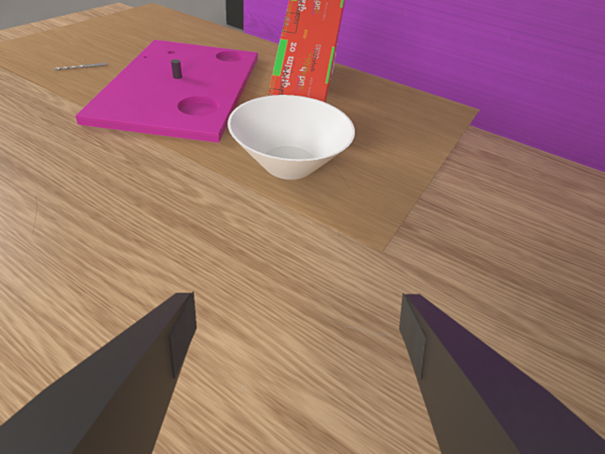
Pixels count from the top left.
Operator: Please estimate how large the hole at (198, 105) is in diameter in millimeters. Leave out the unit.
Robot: 44
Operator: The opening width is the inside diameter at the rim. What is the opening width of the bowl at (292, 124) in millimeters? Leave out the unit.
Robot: 109
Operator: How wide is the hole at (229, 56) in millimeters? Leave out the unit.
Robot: 36
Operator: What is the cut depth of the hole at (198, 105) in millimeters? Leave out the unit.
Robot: 8
